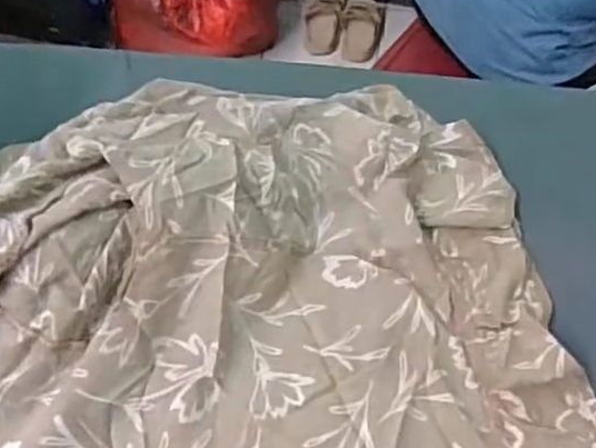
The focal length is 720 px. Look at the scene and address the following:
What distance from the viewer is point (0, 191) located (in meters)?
0.506

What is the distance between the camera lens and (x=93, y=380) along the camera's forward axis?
1.574ft

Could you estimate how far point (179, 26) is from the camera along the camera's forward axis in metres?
1.645

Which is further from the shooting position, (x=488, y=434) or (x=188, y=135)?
(x=188, y=135)

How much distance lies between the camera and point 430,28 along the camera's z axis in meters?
1.156

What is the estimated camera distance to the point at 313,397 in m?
0.496

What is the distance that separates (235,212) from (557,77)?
0.669 meters

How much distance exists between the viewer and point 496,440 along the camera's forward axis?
47.1cm

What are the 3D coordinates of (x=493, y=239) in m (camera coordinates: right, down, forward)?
(0.153, 0.012, 0.559)

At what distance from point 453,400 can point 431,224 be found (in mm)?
145

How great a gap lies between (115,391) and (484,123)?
47.2 centimetres

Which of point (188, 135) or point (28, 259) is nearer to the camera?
point (28, 259)

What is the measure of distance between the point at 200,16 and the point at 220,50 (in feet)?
0.302

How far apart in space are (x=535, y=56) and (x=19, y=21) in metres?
1.157

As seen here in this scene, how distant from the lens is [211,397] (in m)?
0.496

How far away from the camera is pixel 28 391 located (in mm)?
493

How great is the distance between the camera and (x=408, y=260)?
0.548 meters

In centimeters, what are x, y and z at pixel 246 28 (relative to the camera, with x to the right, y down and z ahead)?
(-12.4, -47.1, 172.1)

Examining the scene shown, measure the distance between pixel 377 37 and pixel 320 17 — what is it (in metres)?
0.160

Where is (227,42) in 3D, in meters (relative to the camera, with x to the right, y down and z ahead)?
(-0.166, -0.428, 1.691)
